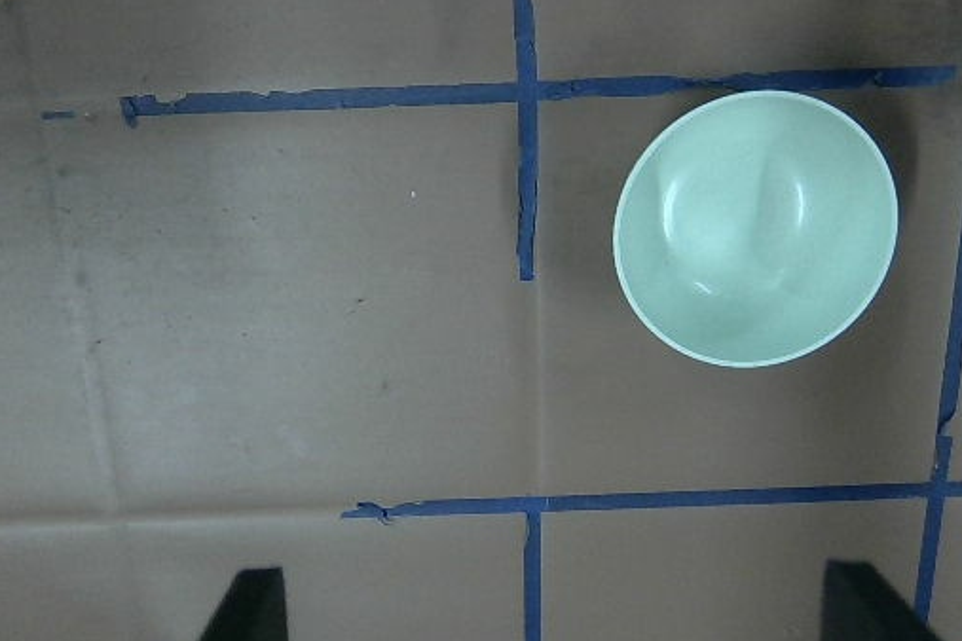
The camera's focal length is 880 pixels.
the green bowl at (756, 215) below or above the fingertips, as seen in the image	Above.
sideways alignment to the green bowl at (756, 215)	Right by 13 centimeters.
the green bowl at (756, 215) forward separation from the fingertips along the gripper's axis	31 centimeters.
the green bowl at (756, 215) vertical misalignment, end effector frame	Up by 5 centimeters.
